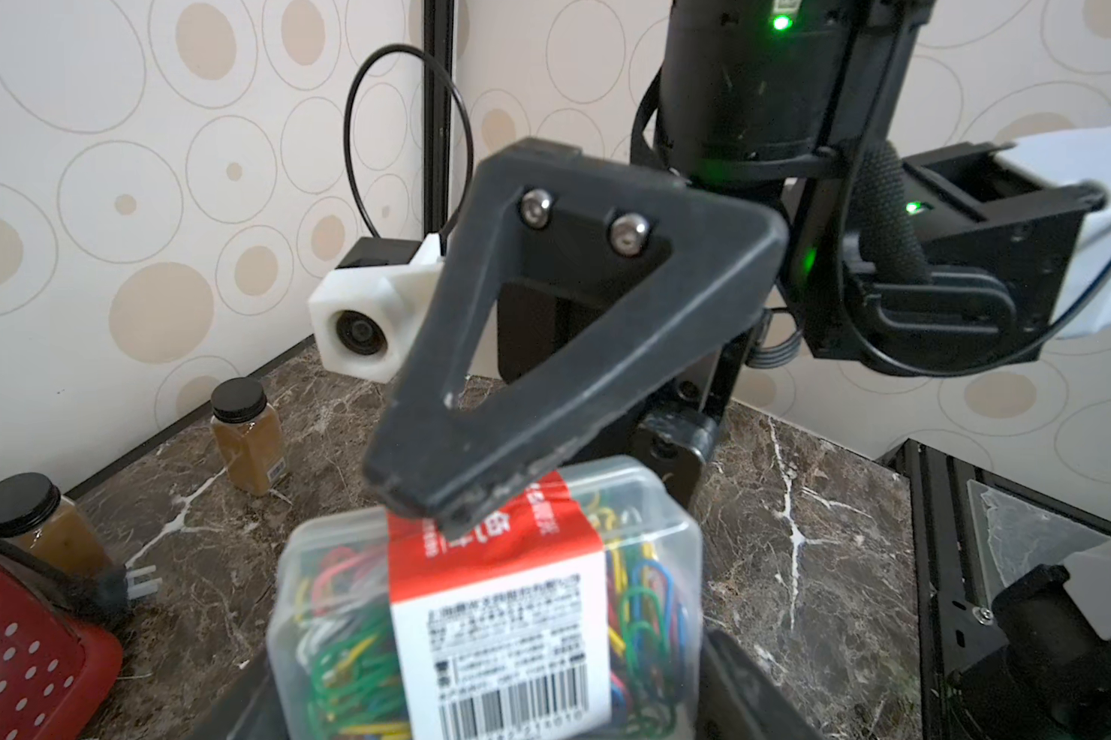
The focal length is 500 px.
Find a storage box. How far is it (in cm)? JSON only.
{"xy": [333, 636], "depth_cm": 7.4}
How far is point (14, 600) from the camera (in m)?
0.281
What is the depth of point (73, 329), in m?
0.464
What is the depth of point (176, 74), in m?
0.460
